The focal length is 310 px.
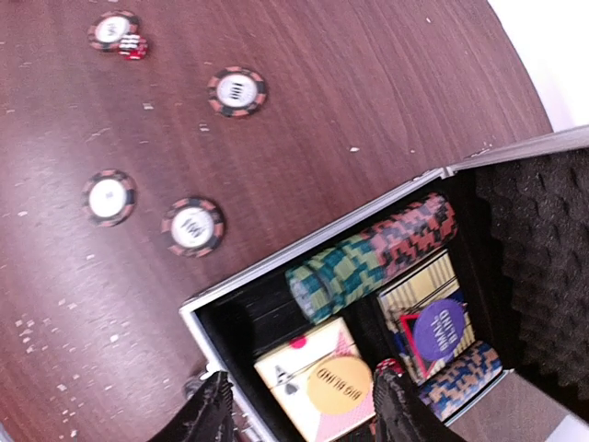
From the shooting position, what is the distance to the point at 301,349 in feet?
0.64

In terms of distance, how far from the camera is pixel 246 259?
0.702ft

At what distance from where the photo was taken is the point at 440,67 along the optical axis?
0.26m

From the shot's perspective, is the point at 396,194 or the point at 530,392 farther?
the point at 530,392

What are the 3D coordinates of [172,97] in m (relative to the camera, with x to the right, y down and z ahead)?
(-0.093, -0.090, 0.206)

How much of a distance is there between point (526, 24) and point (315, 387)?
452 millimetres

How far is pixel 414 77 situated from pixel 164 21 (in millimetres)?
223

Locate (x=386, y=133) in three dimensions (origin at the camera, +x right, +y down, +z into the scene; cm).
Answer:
(7.1, -7.0, 24.1)

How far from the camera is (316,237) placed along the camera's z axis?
7.69 inches

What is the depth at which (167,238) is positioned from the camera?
0.20 m

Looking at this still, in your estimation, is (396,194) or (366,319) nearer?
(396,194)

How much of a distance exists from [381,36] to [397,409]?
28.3 centimetres

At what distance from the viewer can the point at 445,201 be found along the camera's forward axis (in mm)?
204

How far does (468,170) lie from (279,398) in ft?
0.69

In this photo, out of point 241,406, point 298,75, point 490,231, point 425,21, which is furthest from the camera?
point 425,21

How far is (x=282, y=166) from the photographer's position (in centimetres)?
22.2

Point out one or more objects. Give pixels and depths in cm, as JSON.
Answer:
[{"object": "purple button", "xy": [440, 330], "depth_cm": 20.0}]

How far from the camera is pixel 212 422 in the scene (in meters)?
0.07
